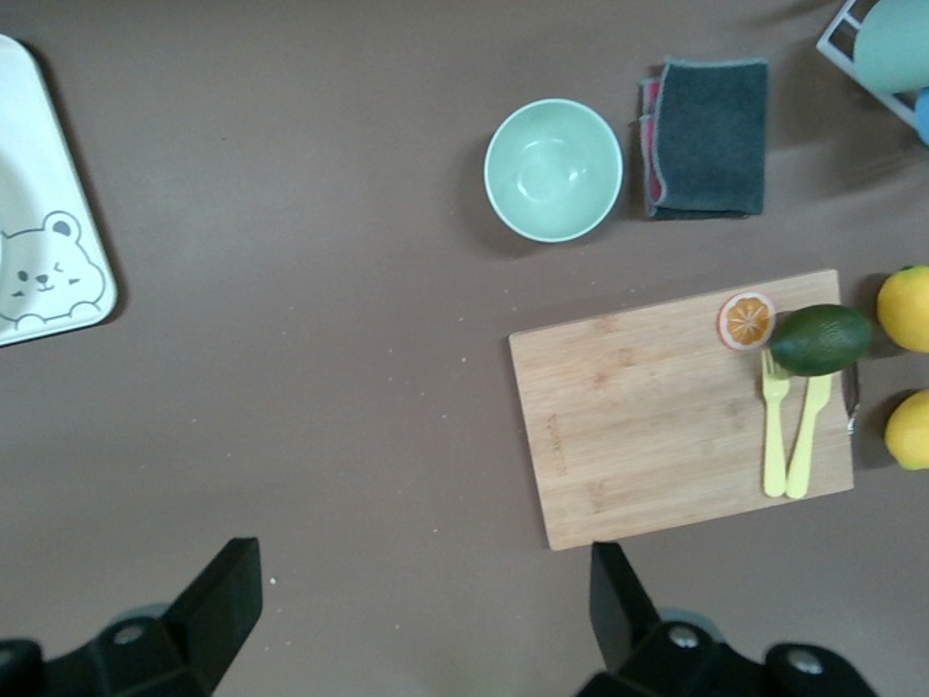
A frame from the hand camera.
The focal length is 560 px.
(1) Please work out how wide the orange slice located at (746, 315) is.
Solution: About 5.6 cm
